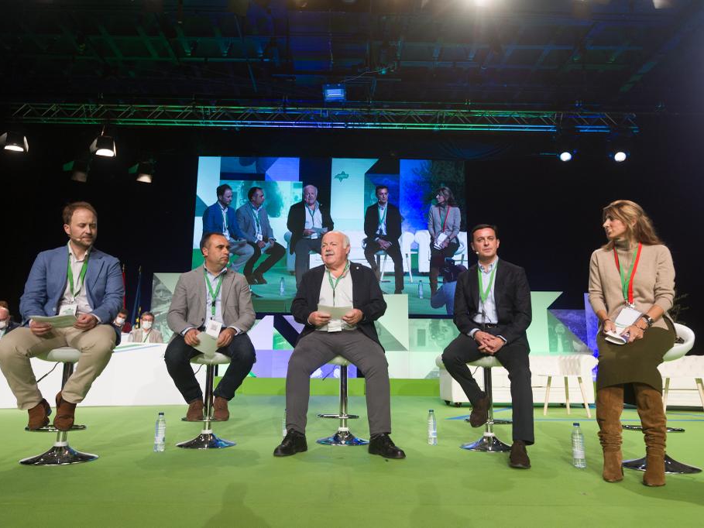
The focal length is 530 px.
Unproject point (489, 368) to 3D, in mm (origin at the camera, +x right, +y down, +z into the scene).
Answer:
(885, 669, 3388)

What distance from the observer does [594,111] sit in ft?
29.3

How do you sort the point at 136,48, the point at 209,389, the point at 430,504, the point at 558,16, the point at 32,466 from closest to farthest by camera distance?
the point at 430,504, the point at 32,466, the point at 209,389, the point at 558,16, the point at 136,48

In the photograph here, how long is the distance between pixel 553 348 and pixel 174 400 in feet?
21.6

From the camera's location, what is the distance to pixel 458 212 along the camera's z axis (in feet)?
31.8

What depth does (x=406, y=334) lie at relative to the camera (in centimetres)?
902

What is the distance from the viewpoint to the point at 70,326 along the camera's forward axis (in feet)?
9.25

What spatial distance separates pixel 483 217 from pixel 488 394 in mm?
7149

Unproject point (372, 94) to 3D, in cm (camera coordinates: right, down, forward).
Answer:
(35, -293, 908)

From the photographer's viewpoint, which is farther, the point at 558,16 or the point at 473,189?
the point at 473,189

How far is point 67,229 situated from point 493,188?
844cm

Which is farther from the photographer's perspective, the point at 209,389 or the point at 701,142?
the point at 701,142

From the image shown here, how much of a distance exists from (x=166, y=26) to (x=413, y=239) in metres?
5.21

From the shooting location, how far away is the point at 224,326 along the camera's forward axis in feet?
12.8

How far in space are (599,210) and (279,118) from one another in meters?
6.24

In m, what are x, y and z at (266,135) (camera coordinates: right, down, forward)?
(-1.66, -2.48, 10.14)

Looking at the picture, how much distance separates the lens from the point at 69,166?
9491 mm

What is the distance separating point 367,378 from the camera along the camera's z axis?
3.10 meters

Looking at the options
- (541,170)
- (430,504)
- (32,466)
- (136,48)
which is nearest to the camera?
(430,504)

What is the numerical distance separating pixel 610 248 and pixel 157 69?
8.65 meters

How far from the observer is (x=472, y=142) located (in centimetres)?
1019

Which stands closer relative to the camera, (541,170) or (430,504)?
(430,504)

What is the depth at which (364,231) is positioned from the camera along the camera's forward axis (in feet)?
31.5
